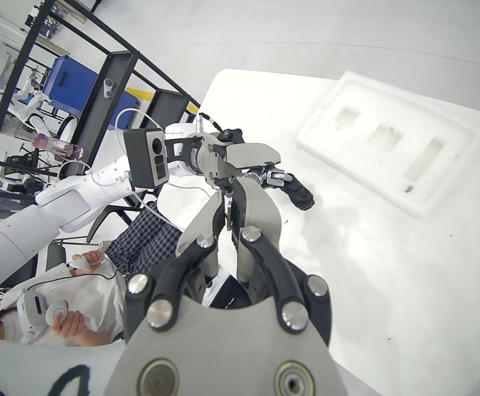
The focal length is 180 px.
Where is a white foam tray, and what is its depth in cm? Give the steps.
Location: (405, 108)
Endpoints: (361, 184), (417, 94)
Span in pixels = sqrt((417 - 361)**2 + (184 - 94)**2) = 106 px
True span ~ 22.2 cm
Distance from the camera = focal length * true span / span in pixels = 180 * 22.2 / 106 = 37.7 cm
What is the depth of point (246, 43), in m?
1.504
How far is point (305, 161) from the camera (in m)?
0.466
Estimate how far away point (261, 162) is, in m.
0.184
